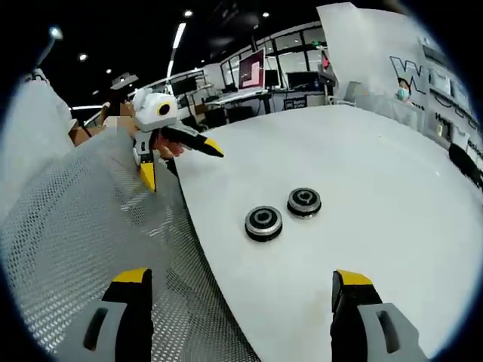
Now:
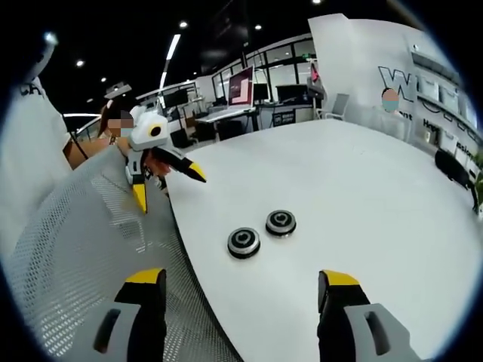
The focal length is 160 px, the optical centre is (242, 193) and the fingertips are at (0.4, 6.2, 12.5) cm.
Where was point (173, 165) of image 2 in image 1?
[187, 143]
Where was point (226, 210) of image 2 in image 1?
[243, 189]
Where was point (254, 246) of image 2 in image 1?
[275, 227]
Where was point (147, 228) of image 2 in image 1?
[155, 207]
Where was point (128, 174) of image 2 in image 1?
[136, 154]
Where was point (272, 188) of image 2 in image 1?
[290, 167]
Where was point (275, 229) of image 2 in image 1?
[298, 208]
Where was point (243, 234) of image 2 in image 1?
[263, 213]
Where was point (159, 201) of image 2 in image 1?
[168, 181]
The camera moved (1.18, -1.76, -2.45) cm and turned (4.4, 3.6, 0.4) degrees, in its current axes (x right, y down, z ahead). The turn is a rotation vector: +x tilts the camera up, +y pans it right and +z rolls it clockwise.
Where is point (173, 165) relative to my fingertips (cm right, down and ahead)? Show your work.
Same point in image 1: (187, 143)
Lens distortion: too large to triangulate
Depth ≈ 31.1 cm
Right of the camera ≈ -14.5 cm
Down from the camera ≈ -5.8 cm
Offset = (right, down, depth) - fingertips = (-14.5, -5.8, 31.1) - (0.4, 6.2, 12.5) = (-14.9, -12.0, 18.6) cm
Between the fingers? no
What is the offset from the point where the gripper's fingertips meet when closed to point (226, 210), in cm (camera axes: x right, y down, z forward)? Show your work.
Same point in image 1: (243, 189)
Lens distortion: small
Without the rotation = (243, 189) rotated by (-4.4, -3.6, -0.4) degrees = (233, 201)
Parallax in y = 201 - 210 = -9 px, too small to triangulate
Depth ≈ 28.5 cm
Right of the camera ≈ -2.9 cm
Down from the camera ≈ 3.2 cm
Offset = (right, down, depth) - fingertips = (-2.9, 3.2, 28.5) - (0.4, 6.2, 12.5) = (-3.3, -3.0, 16.0) cm
Between the fingers? no
